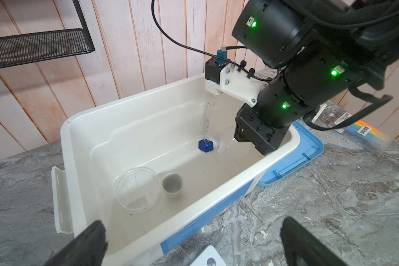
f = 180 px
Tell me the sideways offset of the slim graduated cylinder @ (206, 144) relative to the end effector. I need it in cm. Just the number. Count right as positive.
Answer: +4.2
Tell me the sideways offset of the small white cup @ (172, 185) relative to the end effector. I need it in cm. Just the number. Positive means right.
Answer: -3.9
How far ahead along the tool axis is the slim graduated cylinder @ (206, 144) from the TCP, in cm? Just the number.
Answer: 34.2
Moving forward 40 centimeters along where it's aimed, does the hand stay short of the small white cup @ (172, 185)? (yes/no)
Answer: no
